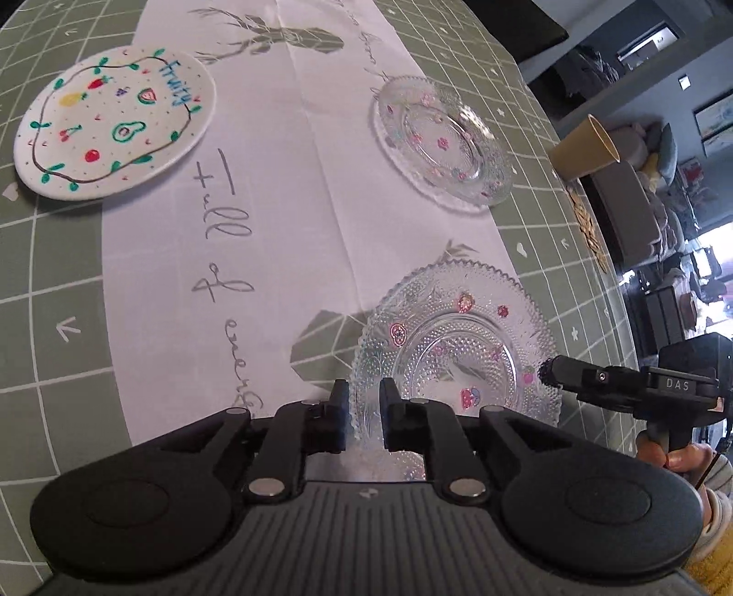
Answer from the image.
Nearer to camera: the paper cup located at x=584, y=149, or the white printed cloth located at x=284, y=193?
the white printed cloth

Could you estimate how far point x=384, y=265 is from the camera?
around 21.4 centimeters

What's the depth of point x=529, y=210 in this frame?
around 31.8 centimeters

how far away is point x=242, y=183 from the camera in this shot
around 18.4 centimeters

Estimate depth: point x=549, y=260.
around 31.1 centimeters

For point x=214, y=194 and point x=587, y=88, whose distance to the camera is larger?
point x=587, y=88

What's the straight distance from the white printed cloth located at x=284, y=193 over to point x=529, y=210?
around 25.2 centimeters

